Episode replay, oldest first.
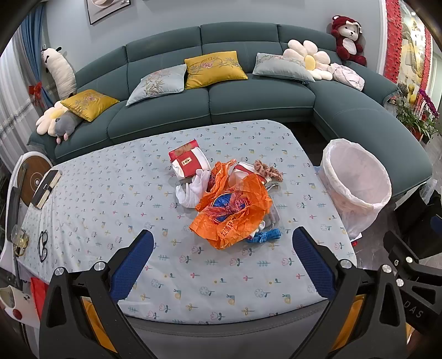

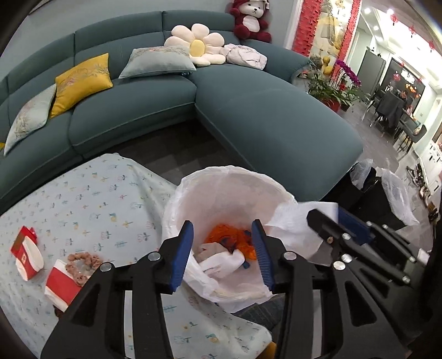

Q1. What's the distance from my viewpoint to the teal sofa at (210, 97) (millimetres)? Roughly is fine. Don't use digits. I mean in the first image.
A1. nine hundred forty-four millimetres

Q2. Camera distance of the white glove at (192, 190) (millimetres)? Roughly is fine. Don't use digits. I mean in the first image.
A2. three hundred fifty-seven millimetres

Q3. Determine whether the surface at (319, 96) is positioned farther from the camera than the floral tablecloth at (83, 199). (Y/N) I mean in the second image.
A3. Y

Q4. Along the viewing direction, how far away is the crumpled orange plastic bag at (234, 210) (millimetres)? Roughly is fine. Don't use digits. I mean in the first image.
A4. three hundred four millimetres

